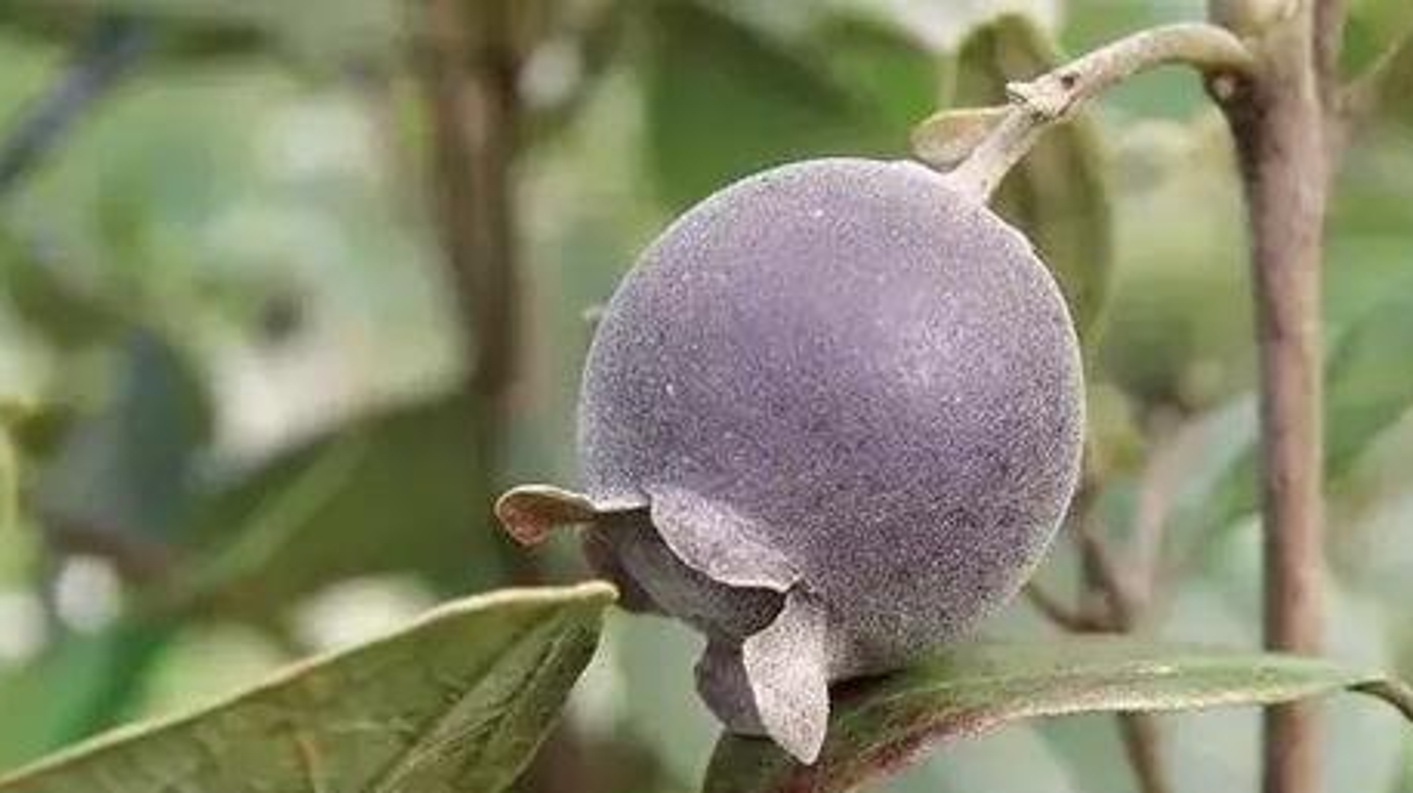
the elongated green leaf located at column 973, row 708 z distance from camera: 0.109m.
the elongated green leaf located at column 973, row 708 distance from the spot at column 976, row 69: 0.027m.
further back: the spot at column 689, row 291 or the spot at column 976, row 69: The spot at column 976, row 69.
